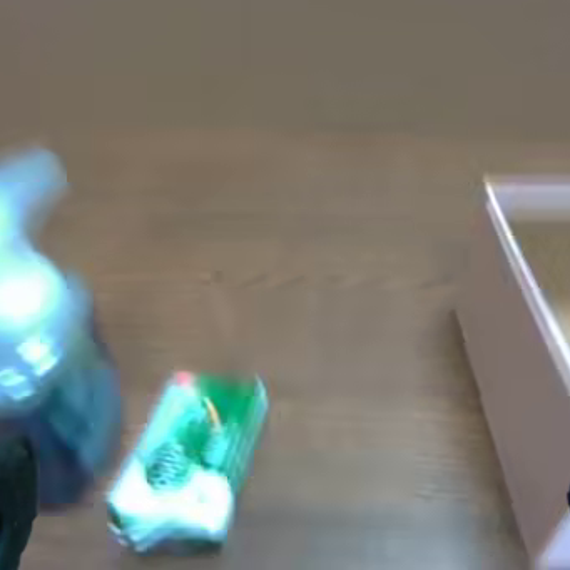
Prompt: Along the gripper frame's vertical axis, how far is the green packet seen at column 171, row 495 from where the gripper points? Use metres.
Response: down: 0.136

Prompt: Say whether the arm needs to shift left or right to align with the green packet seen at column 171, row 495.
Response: left

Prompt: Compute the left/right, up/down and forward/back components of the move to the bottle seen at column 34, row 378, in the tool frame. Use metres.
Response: left: 0.115, then down: 0.069, then forward: 0.113

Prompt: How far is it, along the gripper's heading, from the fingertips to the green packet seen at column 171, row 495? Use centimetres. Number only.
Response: 11.2

